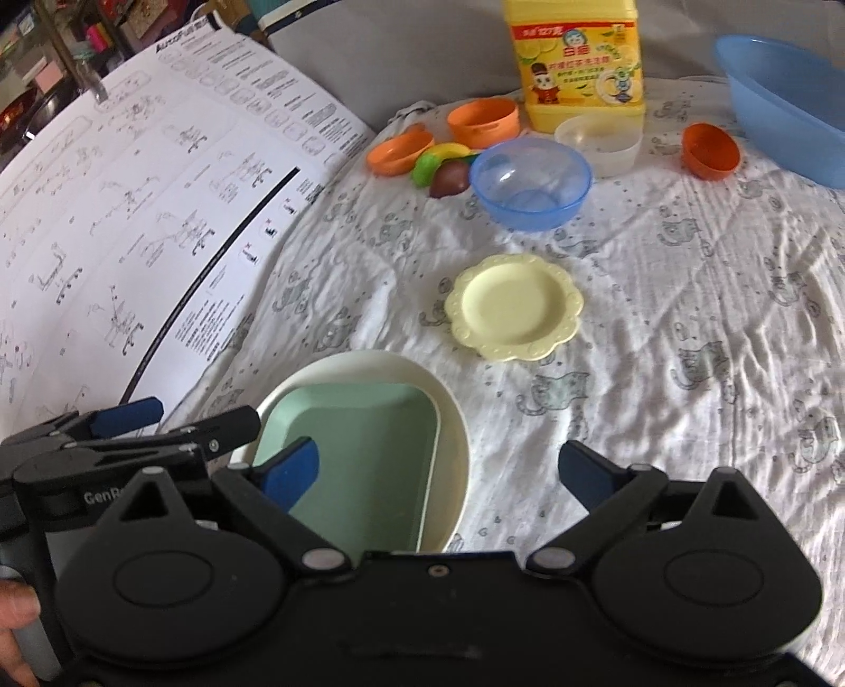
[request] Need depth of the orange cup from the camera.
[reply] 11.8in
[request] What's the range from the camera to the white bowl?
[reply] 14.6in
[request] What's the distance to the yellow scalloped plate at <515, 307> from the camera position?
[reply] 11.4in
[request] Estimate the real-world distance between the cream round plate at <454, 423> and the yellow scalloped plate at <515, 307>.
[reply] 4.2in
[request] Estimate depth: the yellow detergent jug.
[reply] 13.0in
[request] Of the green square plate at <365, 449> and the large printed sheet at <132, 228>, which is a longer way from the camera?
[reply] the large printed sheet
